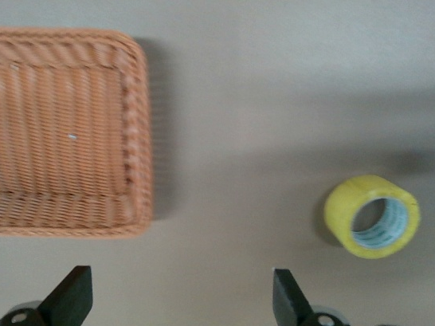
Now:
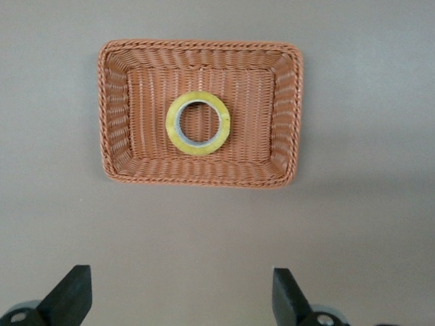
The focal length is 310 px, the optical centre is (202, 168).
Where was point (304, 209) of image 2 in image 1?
[183, 250]
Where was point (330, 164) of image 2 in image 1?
[211, 194]
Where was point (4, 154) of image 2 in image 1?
out of view
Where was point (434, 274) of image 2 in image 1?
[345, 317]
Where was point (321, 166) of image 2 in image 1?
[200, 197]
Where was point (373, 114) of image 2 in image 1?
[265, 128]
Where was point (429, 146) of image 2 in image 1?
[339, 168]
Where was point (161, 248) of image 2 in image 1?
[3, 302]
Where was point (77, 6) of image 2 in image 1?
out of view
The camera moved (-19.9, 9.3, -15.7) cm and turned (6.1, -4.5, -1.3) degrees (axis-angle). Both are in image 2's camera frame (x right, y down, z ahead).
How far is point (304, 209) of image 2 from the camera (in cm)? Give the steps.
In image 1: (183, 250)
Lens distortion: small
Corrected for the turn = (183, 250) rotated by (-6.1, 4.5, 1.3) degrees = (205, 286)
Parallax in x = 205 - 304 = -99 px
Pixels from centre = 205 - 202 = 3 px
Depth = (focal length * move right - pixels from centre * move ahead) / parallax = (310 * (-19.9) - 3 * (-15.7)) / (-99) = (-6169 - (-47.1)) / (-99) = -6121.9 / (-99) = 61.8 cm
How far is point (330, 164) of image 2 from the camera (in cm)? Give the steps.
In image 1: (211, 194)
Lens distortion: small
Corrected for the turn = (211, 194) rotated by (-6.1, 4.5, 1.3) degrees = (235, 228)
Parallax in x = 235 - 330 = -95 px
Pixels from centre = 235 - 202 = 33 px
Depth = (focal length * move right - pixels from centre * move ahead) / parallax = (310 * (-19.9) - 33 * (-15.7)) / (-95) = (-6169 - (-518.1)) / (-95) = -5650.9 / (-95) = 59.5 cm
